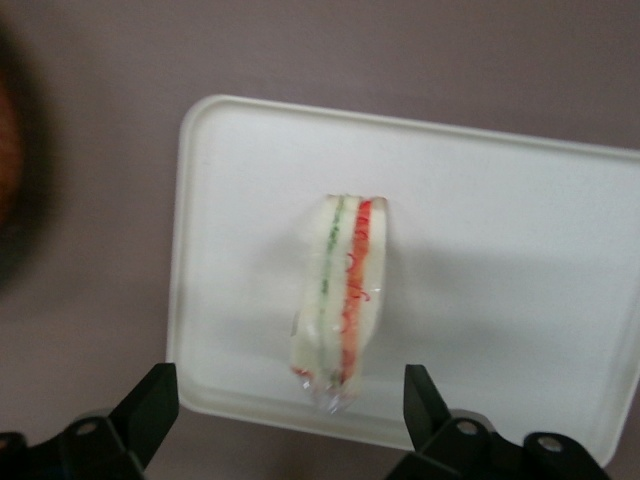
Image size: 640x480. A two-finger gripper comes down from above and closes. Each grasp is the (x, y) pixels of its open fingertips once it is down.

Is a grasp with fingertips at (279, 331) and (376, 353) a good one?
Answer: Yes

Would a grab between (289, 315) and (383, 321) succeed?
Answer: Yes

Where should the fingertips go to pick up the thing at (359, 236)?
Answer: [[287, 294], [393, 310]]

